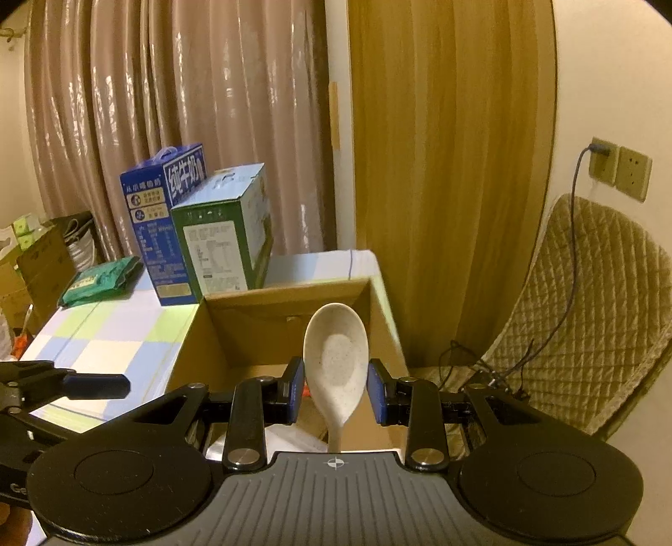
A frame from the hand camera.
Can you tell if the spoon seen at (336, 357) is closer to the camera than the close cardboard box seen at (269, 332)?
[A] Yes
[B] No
[A] Yes
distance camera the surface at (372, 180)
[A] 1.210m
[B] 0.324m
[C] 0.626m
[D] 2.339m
[C] 0.626m
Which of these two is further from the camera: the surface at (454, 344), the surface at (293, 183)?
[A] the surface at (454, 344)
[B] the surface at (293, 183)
[B] the surface at (293, 183)
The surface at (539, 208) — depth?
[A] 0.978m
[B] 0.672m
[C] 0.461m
[B] 0.672m
